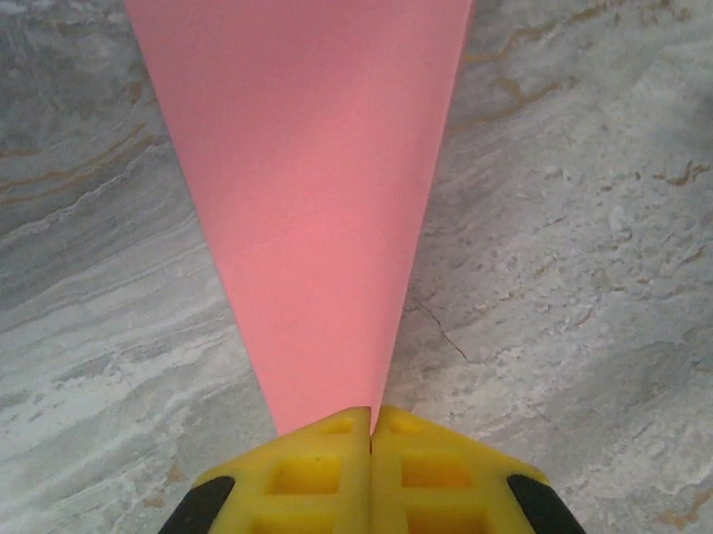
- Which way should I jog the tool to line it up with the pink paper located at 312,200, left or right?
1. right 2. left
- 2.
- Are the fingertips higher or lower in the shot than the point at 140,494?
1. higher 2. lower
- 1.
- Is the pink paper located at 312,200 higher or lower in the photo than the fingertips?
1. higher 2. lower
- 1.
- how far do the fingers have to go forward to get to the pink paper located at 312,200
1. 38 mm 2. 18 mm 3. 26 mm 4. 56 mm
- 1.
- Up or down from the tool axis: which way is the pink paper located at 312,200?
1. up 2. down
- 1.
